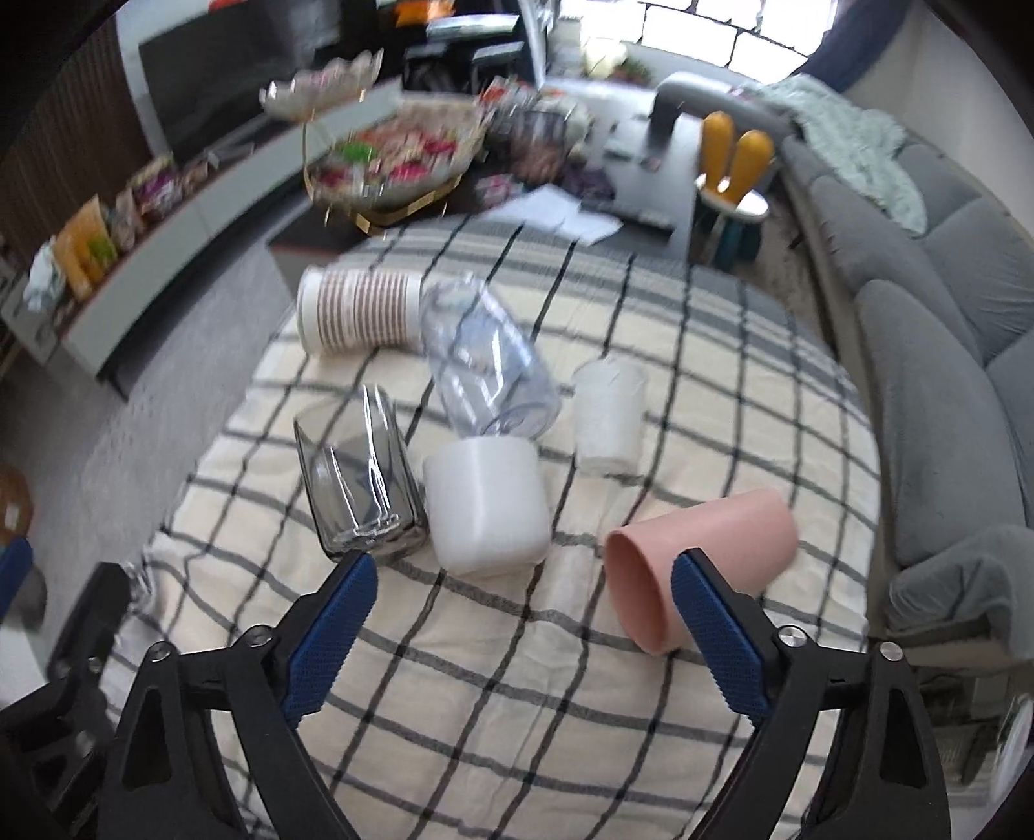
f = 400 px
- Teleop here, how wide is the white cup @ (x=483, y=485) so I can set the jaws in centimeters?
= 6.3
